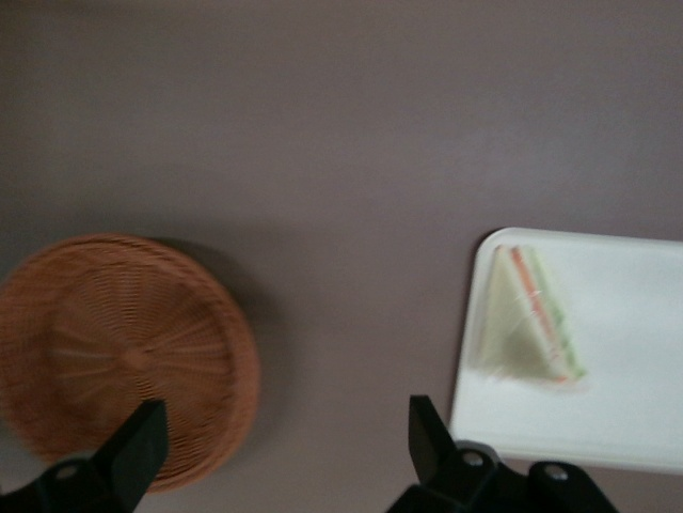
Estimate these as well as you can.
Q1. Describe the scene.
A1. A round brown wicker basket sits on the left of a plain greyish surface, and a white tray with a wrapped triangular sandwich is on the right. The basket looks empty. Black gripper fingers reach in from the bottom edge.

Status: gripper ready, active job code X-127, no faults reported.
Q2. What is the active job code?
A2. X-127

Q3. Find the distance between the surface at [178, 96] and the surface at [59, 166]. In cm, please.
A3. 15.5 cm.

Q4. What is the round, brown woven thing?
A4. It is a wicker basket.

Q5. If you stretched a string from the surface at [304, 375] straight to the basket at [116, 354], how long would it be in cm?
A5. 21.8 cm.

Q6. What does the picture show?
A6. It shows a woven basket and a white tray holding a sandwich on a plain surface, with black gripper fingers at the bottom.

